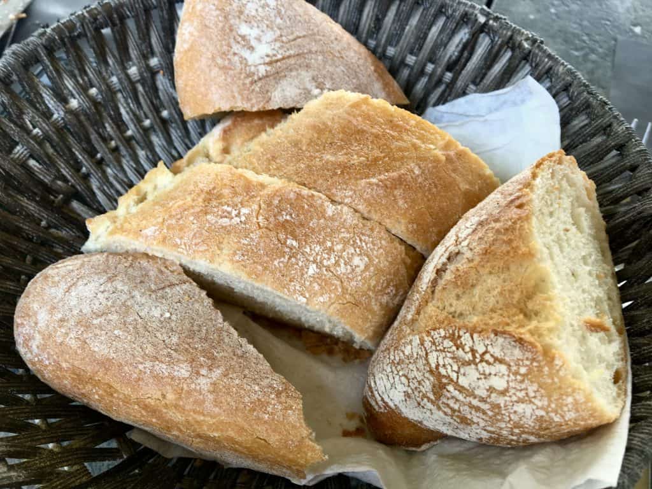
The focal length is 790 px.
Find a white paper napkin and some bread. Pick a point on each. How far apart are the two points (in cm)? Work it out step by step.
White paper napkin: at (504, 126), depth ~ 31.7 cm
Bread: at (266, 248), depth ~ 27.1 cm
Gap in the image plane ~ 10.5 cm
Depth gap = 31.7 - 27.1 = 4.6 cm
Distance = sqrt(gap in the image plane**2 + depth gap**2) = sqrt(10.5**2 + 4.6**2) = 11.5 cm
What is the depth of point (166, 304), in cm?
26.6
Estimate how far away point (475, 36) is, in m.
0.333
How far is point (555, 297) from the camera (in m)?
0.229
